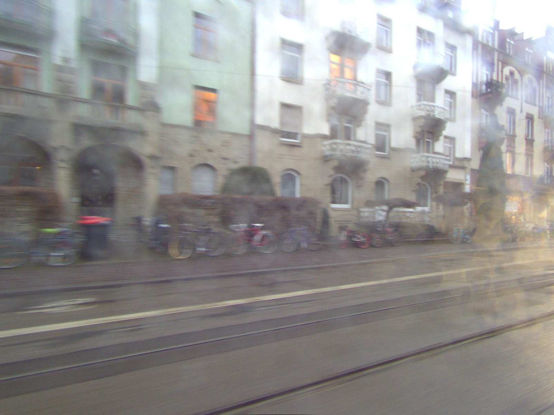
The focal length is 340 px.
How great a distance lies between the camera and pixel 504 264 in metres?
10.2

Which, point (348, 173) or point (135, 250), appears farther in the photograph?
point (348, 173)

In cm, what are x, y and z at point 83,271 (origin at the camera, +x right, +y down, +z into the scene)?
(-448, 144, 792)

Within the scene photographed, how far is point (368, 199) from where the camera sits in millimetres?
19539

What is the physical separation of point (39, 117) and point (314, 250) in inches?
459

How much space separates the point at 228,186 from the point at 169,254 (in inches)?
136

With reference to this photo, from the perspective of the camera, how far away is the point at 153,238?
10866 millimetres

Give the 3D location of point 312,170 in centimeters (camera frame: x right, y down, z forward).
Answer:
(208, -210, 2011)

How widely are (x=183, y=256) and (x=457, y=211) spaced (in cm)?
2476

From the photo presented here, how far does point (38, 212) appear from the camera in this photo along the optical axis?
883 centimetres

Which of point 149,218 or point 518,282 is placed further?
point 149,218

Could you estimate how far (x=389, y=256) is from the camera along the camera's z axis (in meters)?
11.4

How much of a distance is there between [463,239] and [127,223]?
16352mm

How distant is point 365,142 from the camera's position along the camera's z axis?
20560mm

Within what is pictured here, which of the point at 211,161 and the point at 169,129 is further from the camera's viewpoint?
the point at 211,161

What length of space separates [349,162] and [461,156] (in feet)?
40.1

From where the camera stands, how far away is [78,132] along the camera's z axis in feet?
40.8

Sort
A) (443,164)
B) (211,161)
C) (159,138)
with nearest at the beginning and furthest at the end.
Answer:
(159,138)
(211,161)
(443,164)

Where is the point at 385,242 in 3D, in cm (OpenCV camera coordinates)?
(473, 149, 1478)

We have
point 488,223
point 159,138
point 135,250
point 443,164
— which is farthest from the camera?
point 443,164

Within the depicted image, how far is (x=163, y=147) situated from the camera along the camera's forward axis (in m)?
16.0

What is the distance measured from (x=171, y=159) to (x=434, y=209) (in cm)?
1930

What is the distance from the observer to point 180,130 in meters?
16.3
